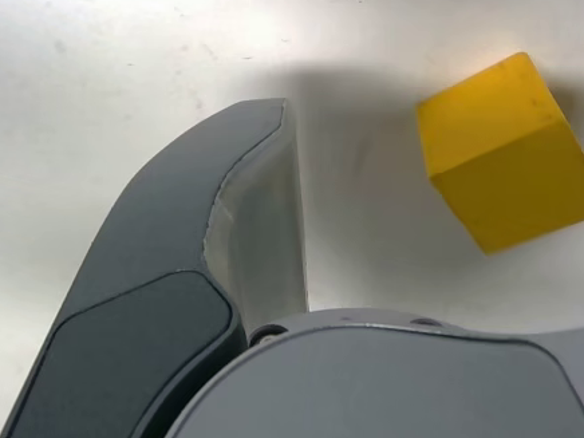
depth reading for the yellow cube: 14.7 centimeters
the yellow cube span across: 3.9 centimeters
the yellow cube maximum length: 5.4 centimeters
